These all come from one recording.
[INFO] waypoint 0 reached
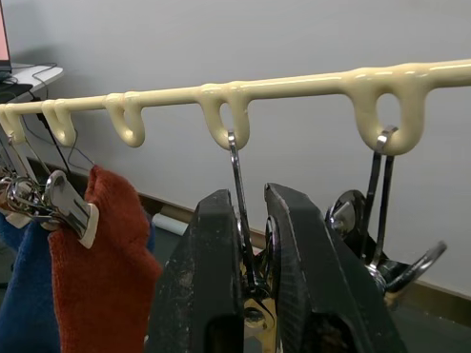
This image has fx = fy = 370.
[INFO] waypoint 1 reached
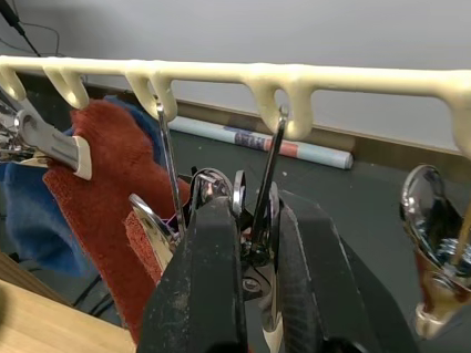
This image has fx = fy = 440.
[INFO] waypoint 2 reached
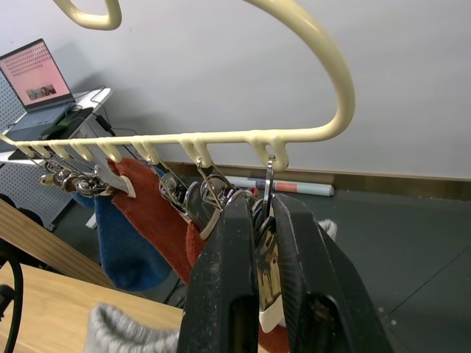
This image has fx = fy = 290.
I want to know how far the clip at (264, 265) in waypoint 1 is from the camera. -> 10.1 cm
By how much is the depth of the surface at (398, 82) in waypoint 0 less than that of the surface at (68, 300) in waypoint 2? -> 35.8 cm
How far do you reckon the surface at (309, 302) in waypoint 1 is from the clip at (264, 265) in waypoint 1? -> 3.4 cm
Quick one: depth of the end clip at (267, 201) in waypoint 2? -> 10.0 cm
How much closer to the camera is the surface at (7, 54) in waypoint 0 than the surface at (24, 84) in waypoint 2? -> 19.4 cm
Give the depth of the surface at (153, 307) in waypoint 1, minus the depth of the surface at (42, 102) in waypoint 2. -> -118.0 cm
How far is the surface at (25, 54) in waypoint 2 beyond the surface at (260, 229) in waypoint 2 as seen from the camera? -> 103.5 cm
